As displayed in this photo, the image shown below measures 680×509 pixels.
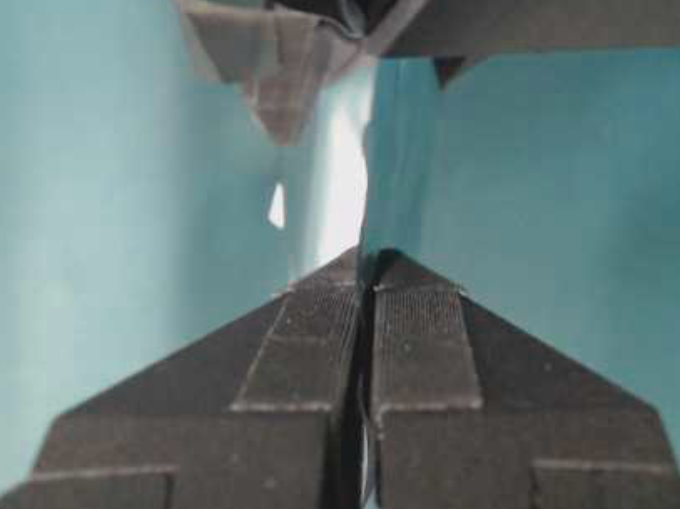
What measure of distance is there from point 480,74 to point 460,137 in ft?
0.067

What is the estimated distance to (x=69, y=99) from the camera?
0.999 feet

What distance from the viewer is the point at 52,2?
292mm

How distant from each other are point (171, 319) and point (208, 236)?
0.031m

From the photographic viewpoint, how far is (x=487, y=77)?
314 millimetres

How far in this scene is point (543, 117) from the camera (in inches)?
12.68

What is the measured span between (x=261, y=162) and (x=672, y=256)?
13.6cm

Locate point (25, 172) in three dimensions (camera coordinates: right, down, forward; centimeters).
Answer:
(-8.9, -2.3, 31.3)

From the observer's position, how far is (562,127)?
0.324 meters

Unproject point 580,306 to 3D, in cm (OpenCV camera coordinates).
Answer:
(7.8, 1.7, 35.2)

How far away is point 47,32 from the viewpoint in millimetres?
295

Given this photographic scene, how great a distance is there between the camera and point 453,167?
1.072 ft

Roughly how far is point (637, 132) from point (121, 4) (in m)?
0.156

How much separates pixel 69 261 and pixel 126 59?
0.215ft

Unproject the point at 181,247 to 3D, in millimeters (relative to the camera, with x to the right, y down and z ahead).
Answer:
(-48, -2, 330)

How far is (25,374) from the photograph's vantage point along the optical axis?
13.54 inches

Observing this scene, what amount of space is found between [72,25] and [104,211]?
0.182 feet

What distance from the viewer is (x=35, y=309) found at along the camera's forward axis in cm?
33.4
